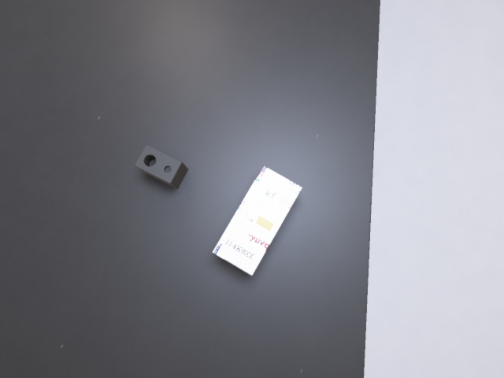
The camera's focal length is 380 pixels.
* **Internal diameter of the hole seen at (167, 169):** 1.2cm
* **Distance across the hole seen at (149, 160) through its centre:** 1.9cm
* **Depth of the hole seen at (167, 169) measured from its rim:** 0.8cm
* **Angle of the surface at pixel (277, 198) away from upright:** 90 deg
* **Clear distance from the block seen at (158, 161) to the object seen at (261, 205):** 11.2cm
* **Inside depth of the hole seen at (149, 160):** 3.1cm
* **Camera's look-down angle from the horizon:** 81 deg
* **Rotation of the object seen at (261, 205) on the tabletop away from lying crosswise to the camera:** 60 deg
